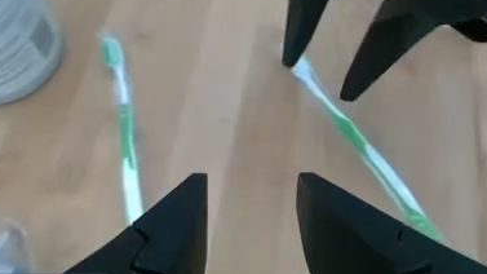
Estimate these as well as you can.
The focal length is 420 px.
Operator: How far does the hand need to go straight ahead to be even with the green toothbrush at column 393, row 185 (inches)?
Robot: 6.8 inches
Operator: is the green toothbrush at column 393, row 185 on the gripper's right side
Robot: Yep
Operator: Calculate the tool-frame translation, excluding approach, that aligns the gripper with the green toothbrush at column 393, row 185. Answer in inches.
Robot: 4.8 inches right / 3.8 inches down
